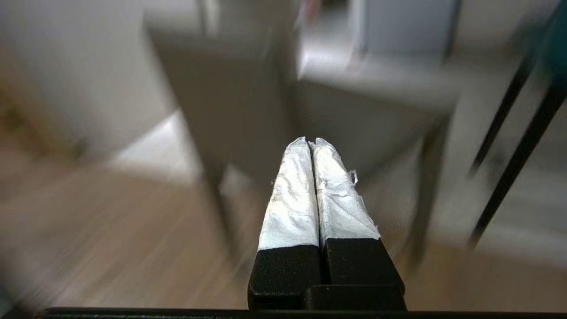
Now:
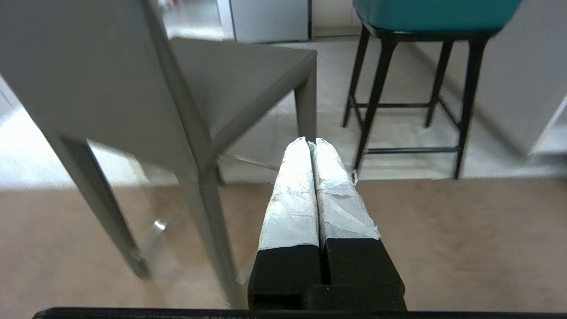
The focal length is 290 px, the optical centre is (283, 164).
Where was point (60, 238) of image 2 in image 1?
[179, 234]
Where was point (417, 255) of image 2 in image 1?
out of view
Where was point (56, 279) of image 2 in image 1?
[170, 270]
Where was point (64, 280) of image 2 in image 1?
[175, 274]
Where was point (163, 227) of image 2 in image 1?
hidden
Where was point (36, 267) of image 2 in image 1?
[159, 255]
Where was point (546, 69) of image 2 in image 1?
out of view
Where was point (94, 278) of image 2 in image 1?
[196, 280]
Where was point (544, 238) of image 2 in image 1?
out of view
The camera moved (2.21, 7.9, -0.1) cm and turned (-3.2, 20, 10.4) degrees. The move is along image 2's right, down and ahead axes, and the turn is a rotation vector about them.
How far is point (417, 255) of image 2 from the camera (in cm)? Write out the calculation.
Match in image 1: out of view, so can't triangulate
Depth ≈ 86.3 cm
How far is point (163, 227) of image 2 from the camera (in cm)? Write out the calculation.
Match in image 1: hidden, so can't triangulate
Depth ≈ 98.6 cm
